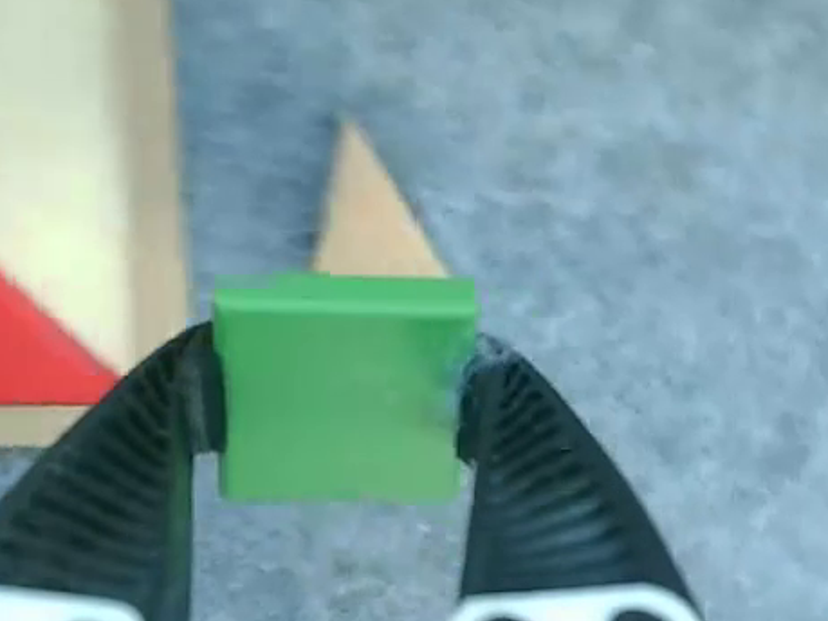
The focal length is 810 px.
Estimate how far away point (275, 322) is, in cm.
11.3
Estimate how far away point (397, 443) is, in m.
0.119
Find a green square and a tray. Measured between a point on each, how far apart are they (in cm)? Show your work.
Green square: pixel (340, 403), depth ≈ 11.7 cm
Tray: pixel (152, 96), depth ≈ 17.0 cm
Gap across the image ≈ 6.5 cm
Depth gap = 17.0 - 11.7 = 5.3 cm
Distance = √(gap across the image² + depth gap²) = √(6.5² + 5.3²) = 8.4 cm
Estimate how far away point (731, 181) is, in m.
0.178
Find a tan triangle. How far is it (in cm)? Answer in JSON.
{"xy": [368, 231], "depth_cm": 17.1}
